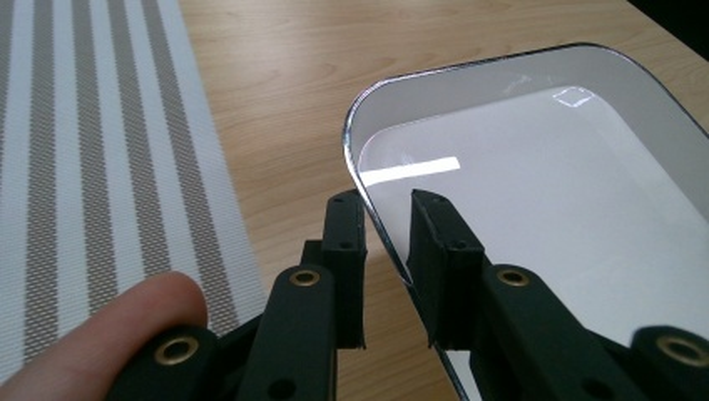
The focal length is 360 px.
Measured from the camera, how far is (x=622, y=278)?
131 mm

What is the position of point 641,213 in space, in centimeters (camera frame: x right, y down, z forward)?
(11.5, 0.5, 14.4)

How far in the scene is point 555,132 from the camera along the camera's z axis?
6.50 inches

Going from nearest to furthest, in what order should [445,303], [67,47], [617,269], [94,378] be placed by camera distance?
[94,378] < [445,303] < [617,269] < [67,47]

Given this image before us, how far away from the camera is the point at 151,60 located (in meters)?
0.24

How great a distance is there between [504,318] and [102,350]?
0.205 ft

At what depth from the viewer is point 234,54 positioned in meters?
0.26

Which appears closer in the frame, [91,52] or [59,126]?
[59,126]

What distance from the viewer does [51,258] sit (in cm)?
16.3

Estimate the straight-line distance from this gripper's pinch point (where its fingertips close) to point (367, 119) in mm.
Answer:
47

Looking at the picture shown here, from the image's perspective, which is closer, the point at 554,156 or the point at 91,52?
the point at 554,156

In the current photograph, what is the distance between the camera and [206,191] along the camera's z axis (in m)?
0.19

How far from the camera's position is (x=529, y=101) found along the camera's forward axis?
0.17m

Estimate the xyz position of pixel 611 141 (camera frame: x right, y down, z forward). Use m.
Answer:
(0.116, -0.027, 0.163)

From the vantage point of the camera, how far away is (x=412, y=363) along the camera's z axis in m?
0.16

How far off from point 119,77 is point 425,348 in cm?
24.1

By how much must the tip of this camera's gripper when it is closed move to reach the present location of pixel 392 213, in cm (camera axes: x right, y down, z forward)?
(0.3, -0.3, 0.8)

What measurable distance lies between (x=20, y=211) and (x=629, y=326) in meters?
0.26

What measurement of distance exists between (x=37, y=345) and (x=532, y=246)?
0.641ft

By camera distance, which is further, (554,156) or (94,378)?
(554,156)

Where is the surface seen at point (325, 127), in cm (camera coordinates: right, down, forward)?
(-1.9, -4.7, 23.3)

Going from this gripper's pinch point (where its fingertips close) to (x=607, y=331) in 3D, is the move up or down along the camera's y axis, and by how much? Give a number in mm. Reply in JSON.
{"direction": "down", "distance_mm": 36}

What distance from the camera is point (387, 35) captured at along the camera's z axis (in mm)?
301

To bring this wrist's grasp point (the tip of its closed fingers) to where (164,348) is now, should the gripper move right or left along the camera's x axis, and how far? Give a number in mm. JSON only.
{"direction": "left", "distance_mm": 40}

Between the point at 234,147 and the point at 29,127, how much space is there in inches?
4.32

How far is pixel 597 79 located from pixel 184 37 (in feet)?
0.85

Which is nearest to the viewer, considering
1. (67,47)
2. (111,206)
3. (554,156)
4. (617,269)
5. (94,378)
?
(94,378)
